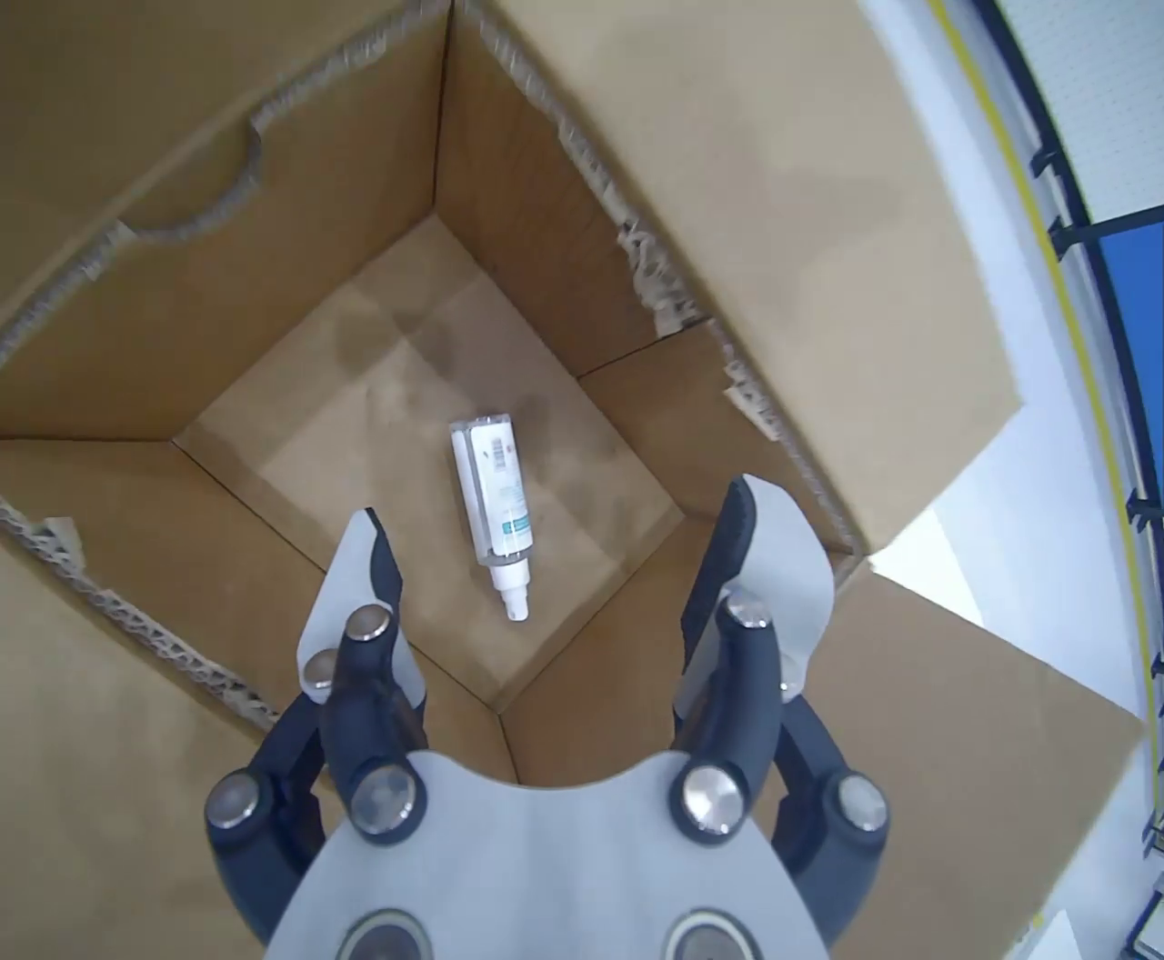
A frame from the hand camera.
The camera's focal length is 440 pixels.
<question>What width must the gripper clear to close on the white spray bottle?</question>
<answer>I'd put it at 3.9 centimetres.</answer>
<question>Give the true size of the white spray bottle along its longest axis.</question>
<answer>Roughly 14.0 centimetres.</answer>
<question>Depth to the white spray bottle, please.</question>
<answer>The camera is 28.0 centimetres from the white spray bottle.</answer>
